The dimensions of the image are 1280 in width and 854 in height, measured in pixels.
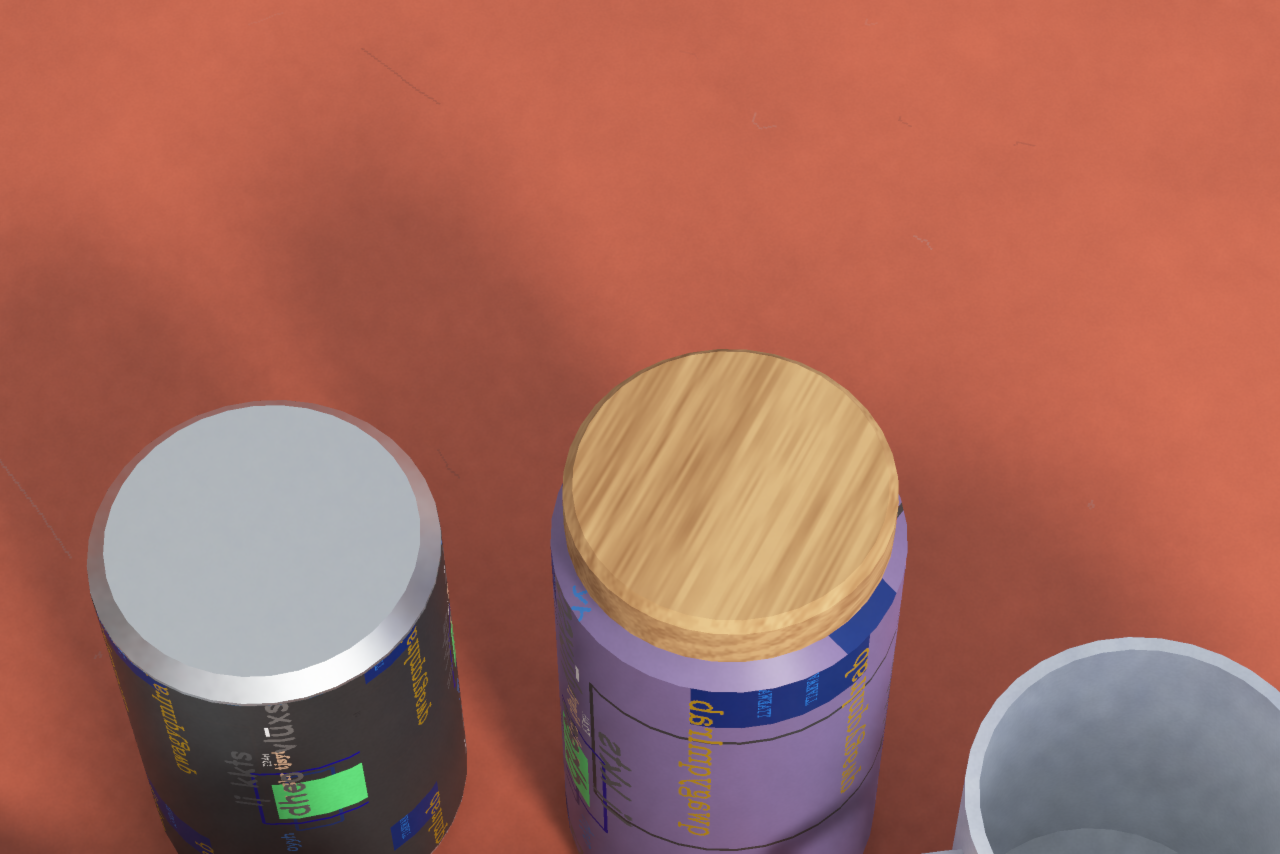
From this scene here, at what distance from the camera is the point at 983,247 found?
81.9cm

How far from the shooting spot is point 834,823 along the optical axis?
0.68m

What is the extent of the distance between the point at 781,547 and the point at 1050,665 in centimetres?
8.0

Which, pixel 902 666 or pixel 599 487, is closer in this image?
pixel 599 487

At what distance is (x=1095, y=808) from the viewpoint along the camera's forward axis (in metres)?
0.71

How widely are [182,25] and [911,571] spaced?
263mm

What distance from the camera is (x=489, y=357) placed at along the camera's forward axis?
2.628ft

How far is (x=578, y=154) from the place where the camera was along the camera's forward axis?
0.84 m

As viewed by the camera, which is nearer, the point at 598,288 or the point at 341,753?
the point at 341,753

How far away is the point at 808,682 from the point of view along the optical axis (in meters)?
0.61

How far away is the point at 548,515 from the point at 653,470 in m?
0.17

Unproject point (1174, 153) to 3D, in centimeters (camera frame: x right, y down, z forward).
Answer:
(14.4, -7.4, 83.6)

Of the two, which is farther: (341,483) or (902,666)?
(902,666)

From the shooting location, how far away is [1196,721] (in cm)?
66.9

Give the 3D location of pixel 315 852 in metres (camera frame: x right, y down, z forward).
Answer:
(-0.072, 0.094, 0.686)

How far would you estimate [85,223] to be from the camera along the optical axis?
82.6cm

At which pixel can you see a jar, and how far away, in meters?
(726, 610), 0.593 meters

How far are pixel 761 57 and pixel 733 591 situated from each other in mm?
293
